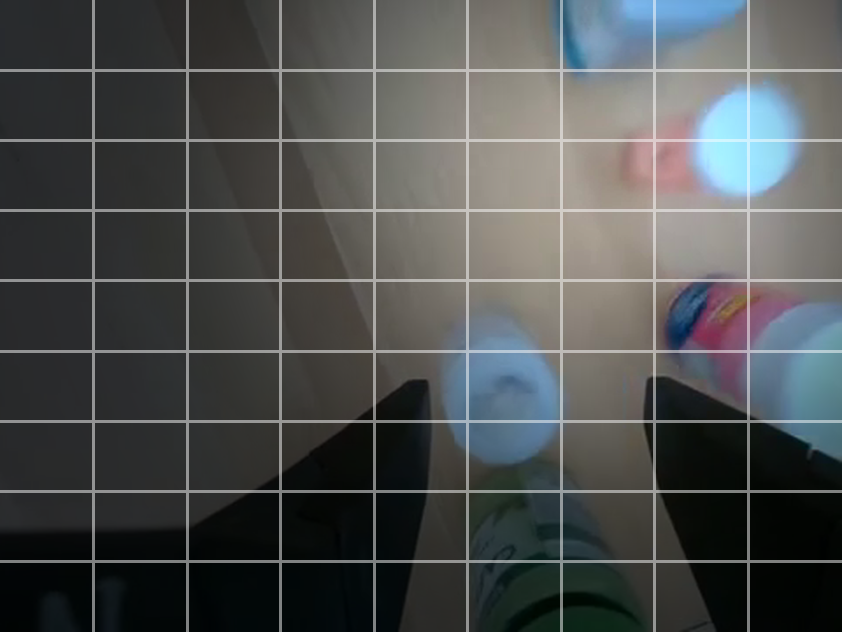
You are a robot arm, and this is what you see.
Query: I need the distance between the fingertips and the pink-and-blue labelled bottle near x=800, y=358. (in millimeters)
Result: 77 mm
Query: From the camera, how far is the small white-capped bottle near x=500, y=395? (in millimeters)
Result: 151 mm
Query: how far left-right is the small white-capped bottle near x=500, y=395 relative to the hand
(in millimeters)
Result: Left 5 mm
